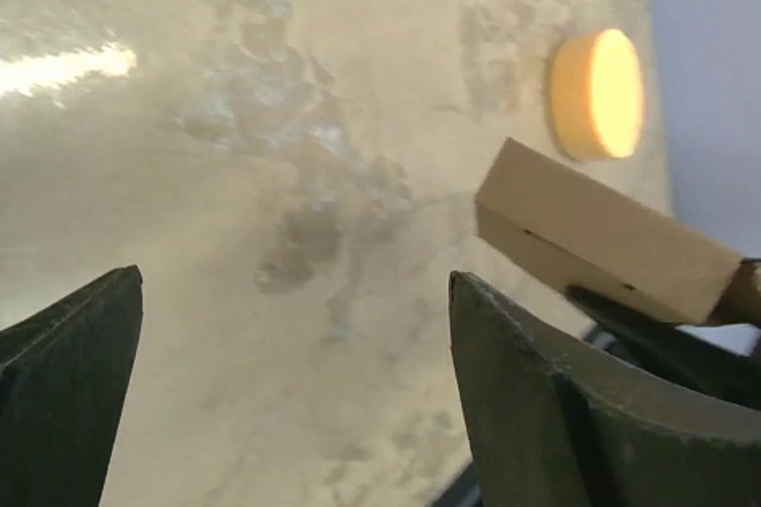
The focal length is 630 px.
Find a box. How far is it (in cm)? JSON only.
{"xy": [567, 229], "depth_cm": 21.5}
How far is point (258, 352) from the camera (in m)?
0.30
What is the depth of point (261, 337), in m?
0.30
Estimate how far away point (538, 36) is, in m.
0.51
